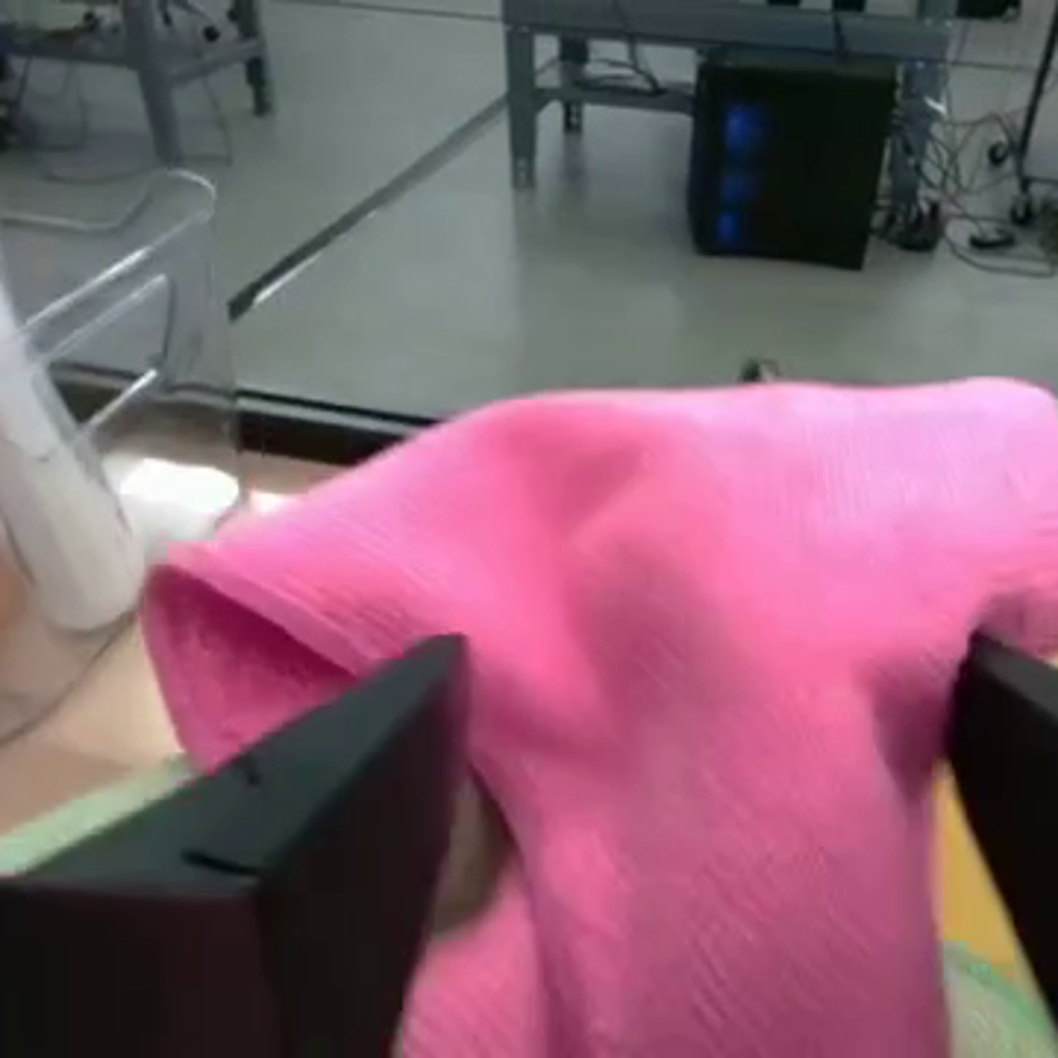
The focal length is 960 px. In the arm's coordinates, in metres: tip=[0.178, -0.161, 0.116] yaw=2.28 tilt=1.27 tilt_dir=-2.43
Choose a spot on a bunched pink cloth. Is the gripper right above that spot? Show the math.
Bunched pink cloth: at (668, 615)
Where the gripper would land: (724, 680)
Offset right in the picture: about -0.007 m
Offset up in the picture: about -0.001 m
Picture right, in the arm's axes = (cos(yaw), sin(yaw)) = (cos(2.28), sin(2.28)) = (-0.651, 0.759)
Picture up, in the arm's axes = (-sin(yaw), cos(yaw)) = (-0.759, -0.651)
Move = offset right * picture right + offset up * picture up = -0.007 * (-0.651, 0.759) + (-0.001) * (-0.759, -0.651) = (0.005, -0.005) m
Target = tip + move = (0.178, -0.161) + (0.005, -0.005) = (0.183, -0.166) m
Length of the move = sqrt(0.005^2 + (-0.005)^2) = 0.007 m
Lined up (within 0.02 m)? 0.007 < 0.02, so yes
